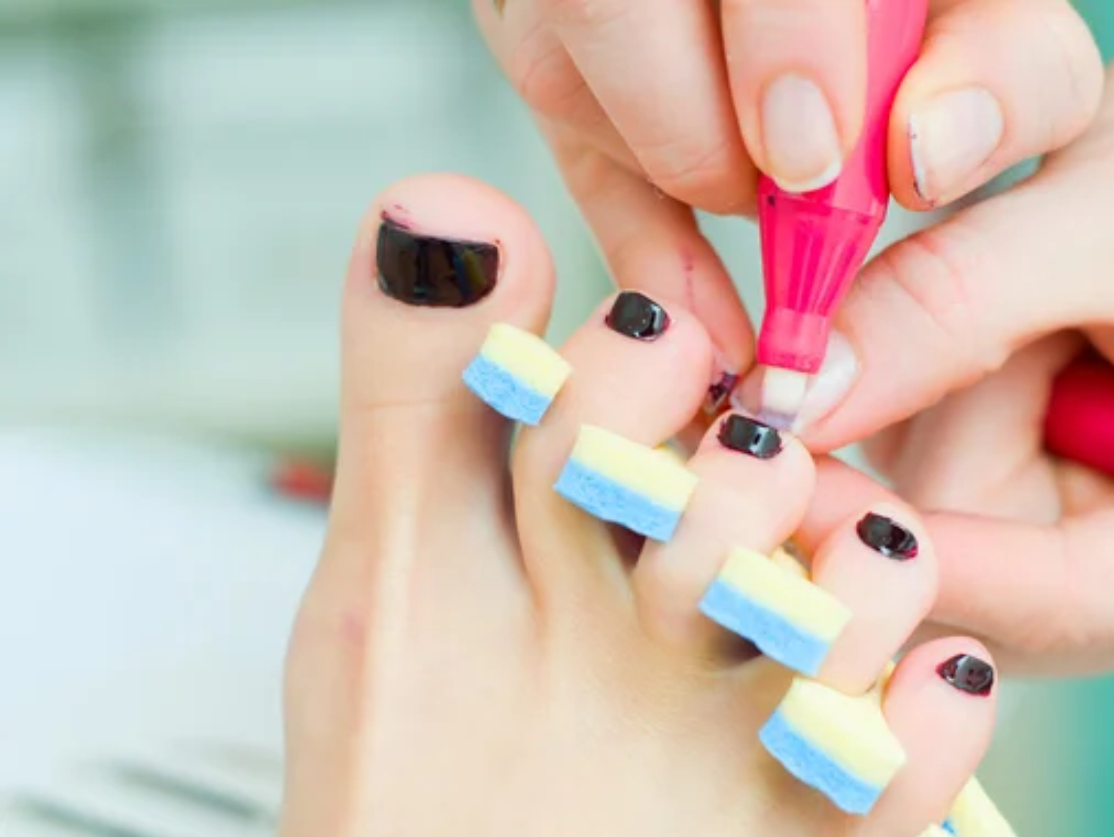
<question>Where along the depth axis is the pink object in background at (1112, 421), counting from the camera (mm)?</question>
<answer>It's about 289 mm away.</answer>
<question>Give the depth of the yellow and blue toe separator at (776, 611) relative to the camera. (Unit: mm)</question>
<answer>I'd estimate 243 mm.</answer>
